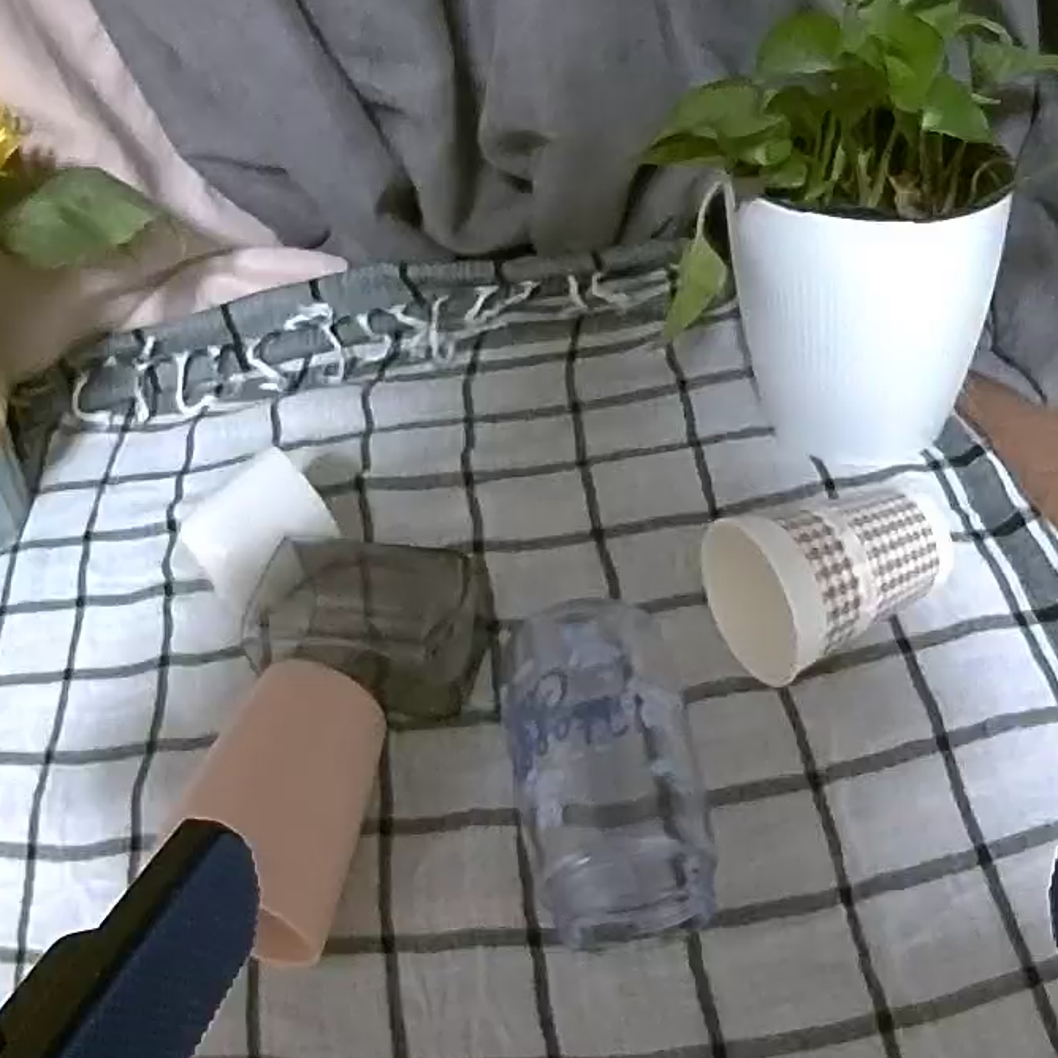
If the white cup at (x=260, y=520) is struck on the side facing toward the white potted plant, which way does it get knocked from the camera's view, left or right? Left.
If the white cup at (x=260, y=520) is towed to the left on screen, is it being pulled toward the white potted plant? No.
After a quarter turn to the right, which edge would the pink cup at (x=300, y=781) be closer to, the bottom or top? Top.
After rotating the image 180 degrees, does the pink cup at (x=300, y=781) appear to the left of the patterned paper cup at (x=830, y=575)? No.
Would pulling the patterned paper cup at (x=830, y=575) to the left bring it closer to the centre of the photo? Yes.
